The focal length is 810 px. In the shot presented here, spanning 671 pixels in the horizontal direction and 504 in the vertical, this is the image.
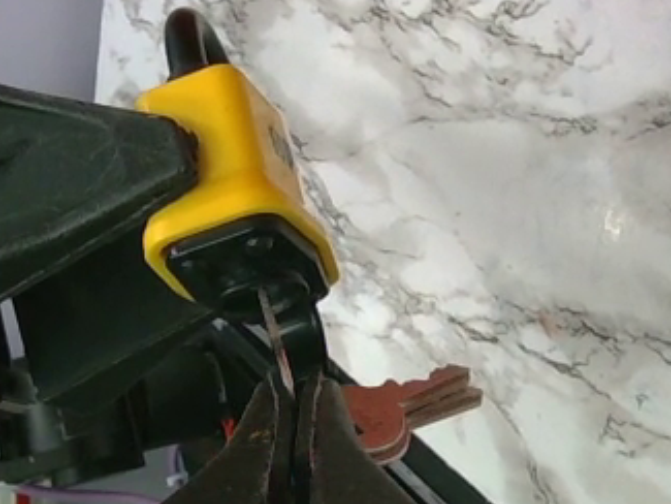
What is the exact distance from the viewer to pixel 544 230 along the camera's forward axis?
329mm

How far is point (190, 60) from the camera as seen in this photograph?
0.159 m

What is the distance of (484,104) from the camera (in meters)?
0.349

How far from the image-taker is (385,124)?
0.399m

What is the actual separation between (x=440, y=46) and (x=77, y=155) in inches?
9.80

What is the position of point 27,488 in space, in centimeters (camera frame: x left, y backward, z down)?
(17.4, -45.0, 13.3)

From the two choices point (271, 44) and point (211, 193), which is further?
point (271, 44)

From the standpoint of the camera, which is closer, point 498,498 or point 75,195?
point 75,195

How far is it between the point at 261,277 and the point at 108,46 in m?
0.543

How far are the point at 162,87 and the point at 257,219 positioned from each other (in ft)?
0.111

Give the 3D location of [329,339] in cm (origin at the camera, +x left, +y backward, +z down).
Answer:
(0.3, -44.9, 4.9)

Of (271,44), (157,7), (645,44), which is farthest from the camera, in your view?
(157,7)

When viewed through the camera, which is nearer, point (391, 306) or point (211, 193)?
point (211, 193)

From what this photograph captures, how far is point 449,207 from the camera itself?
1.211ft

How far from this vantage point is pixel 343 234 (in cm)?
43.1

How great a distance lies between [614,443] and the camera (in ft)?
1.017

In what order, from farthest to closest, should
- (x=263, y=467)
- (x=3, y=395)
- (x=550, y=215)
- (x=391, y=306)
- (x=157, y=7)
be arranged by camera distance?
(x=157, y=7) → (x=391, y=306) → (x=550, y=215) → (x=3, y=395) → (x=263, y=467)

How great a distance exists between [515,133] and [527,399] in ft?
0.368

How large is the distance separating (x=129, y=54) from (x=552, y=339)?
0.420m

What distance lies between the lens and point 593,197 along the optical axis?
0.310m

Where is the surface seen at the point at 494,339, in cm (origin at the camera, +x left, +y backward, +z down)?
(-7.0, -35.5, 3.9)

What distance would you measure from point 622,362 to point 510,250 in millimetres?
67

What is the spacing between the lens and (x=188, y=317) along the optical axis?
18.8cm
